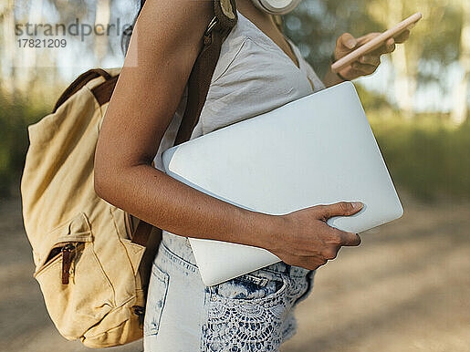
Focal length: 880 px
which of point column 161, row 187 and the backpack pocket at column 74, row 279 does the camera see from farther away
the backpack pocket at column 74, row 279
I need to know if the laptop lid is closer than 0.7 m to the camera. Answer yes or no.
no
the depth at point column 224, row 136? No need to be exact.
1.2 m
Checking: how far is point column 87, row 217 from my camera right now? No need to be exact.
1.4 m
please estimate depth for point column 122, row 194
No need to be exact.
1.2 m
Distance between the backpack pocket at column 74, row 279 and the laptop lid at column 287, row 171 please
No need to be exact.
0.4 m
